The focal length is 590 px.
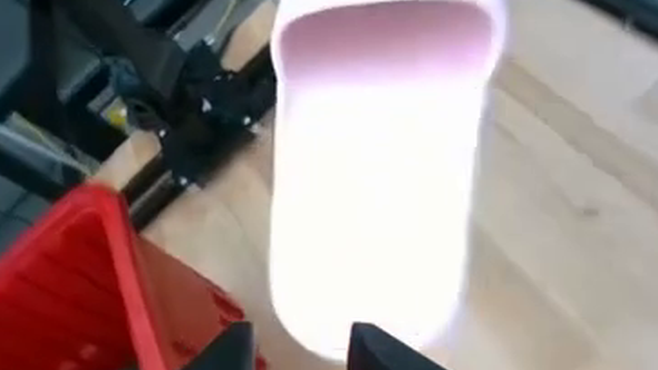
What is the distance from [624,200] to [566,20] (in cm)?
17.9

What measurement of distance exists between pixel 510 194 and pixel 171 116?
385 millimetres

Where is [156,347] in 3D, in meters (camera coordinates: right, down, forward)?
(-0.107, 0.100, 0.346)

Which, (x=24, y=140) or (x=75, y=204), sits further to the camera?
(x=24, y=140)

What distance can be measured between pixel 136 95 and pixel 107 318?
0.789 feet

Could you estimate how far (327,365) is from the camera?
1.665 ft

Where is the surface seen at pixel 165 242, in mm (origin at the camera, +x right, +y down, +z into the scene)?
(-201, 70, 699)

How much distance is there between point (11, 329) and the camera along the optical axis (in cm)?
52.6

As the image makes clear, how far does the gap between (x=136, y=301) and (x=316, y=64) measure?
204mm

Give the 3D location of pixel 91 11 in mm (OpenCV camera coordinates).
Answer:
(-218, -158, 528)

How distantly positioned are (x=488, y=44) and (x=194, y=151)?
0.513 metres

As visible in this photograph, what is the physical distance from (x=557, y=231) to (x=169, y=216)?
17.72 inches

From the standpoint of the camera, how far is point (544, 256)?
0.459m

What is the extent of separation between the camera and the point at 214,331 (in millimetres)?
476

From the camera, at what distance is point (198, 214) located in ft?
2.270

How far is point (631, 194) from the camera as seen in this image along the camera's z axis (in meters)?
0.448

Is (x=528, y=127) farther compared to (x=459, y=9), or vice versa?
(x=528, y=127)

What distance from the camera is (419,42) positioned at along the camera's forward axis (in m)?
0.271

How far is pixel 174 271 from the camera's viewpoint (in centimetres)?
48.7

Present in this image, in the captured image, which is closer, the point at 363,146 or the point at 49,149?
the point at 363,146

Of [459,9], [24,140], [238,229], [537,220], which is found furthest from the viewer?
[24,140]

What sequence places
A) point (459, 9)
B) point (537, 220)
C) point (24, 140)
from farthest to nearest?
point (24, 140), point (537, 220), point (459, 9)

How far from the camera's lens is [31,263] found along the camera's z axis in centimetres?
49.1
